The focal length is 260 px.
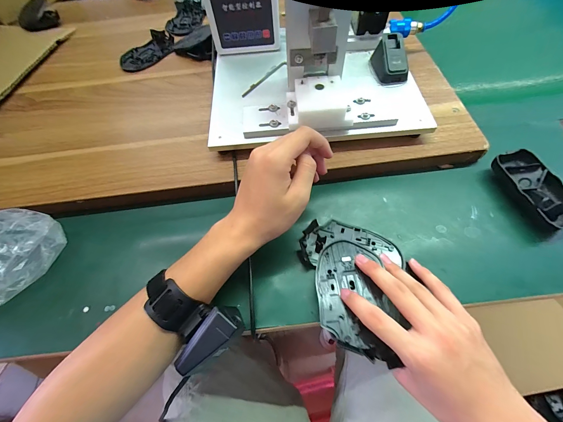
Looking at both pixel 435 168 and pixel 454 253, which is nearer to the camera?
pixel 454 253

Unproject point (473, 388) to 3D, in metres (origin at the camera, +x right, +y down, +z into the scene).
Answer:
(0.152, 0.141, 0.204)

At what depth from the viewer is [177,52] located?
0.500 m

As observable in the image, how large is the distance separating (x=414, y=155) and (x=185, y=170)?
31.3cm

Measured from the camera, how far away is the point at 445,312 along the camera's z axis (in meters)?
0.234

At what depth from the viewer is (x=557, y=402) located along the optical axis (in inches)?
21.41

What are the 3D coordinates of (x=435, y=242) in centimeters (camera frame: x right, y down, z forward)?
(18.9, 3.9, 31.8)

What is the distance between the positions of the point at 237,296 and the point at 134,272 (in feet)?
0.474

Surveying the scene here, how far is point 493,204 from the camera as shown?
0.336 m

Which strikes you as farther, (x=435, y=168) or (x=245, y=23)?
(x=245, y=23)

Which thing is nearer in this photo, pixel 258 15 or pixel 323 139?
pixel 323 139

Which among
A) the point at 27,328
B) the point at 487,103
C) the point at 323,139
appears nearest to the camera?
the point at 323,139

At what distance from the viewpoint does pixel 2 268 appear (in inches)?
11.73

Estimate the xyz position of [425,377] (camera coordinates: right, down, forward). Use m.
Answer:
(0.118, 0.137, 0.212)

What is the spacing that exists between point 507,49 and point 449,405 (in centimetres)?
117.5

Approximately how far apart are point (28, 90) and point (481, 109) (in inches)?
30.50

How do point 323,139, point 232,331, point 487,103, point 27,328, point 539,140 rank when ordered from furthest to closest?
point 487,103
point 539,140
point 27,328
point 323,139
point 232,331

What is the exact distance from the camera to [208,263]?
24.6cm

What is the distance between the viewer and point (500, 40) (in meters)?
0.886

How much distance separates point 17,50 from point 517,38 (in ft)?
4.614

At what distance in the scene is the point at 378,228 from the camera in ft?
1.072

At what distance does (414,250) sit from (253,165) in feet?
0.714

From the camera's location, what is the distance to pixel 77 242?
347 mm
